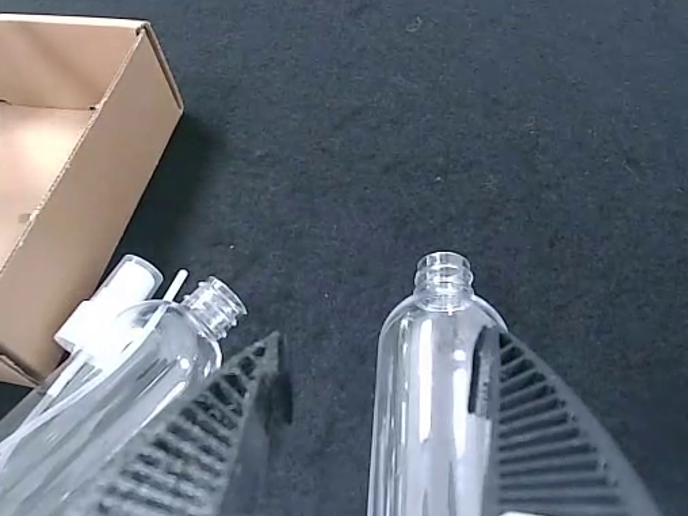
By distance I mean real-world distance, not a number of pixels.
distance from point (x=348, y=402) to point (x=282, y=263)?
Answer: 0.066 m
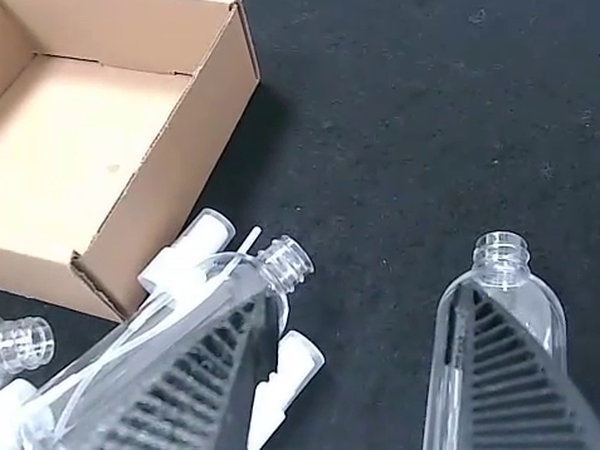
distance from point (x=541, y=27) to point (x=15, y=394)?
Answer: 0.299 m
